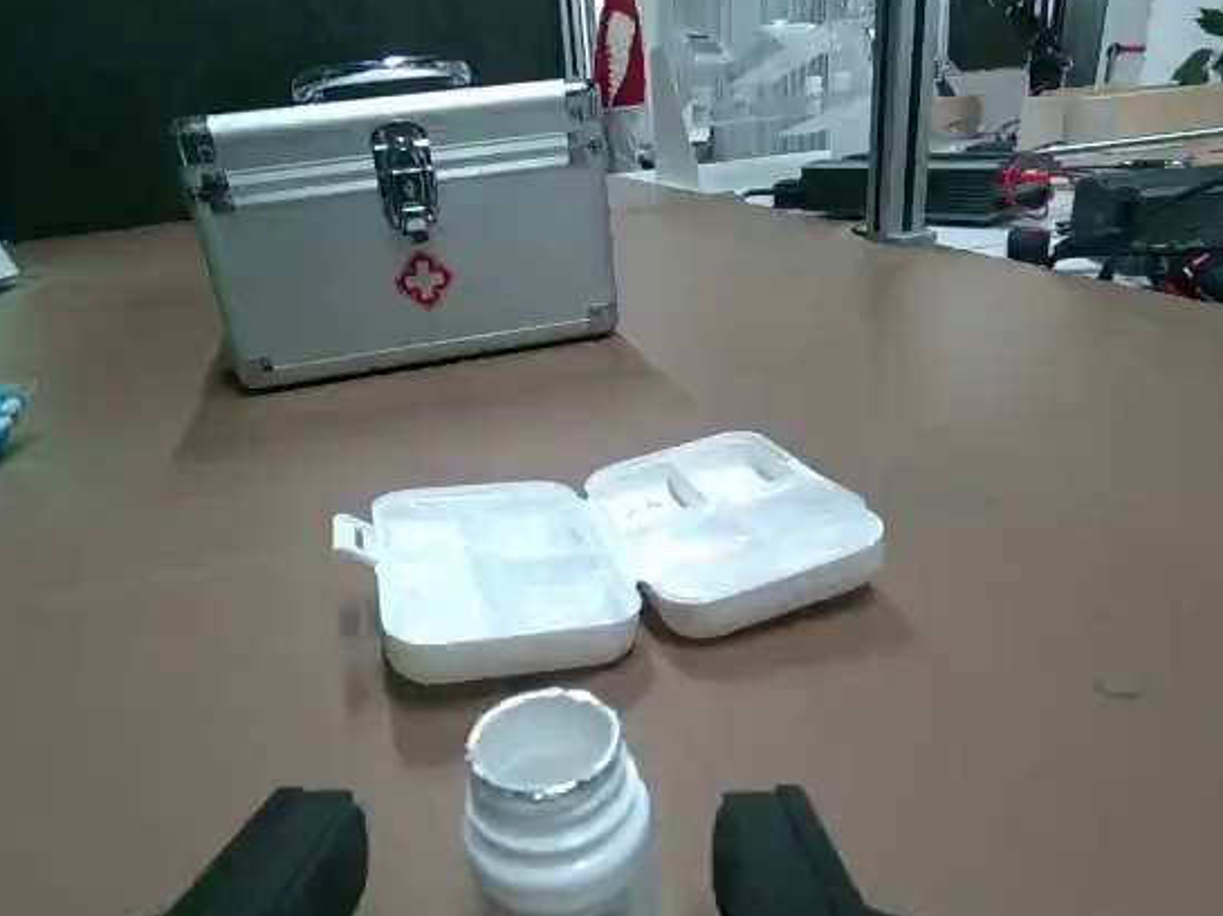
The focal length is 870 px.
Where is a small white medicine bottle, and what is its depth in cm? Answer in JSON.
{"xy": [562, 890], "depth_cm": 13.8}
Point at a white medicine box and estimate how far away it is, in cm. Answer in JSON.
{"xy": [611, 553], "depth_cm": 28.5}
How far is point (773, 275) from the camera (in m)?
0.72
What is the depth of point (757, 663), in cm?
24.9
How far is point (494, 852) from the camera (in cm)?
14.0
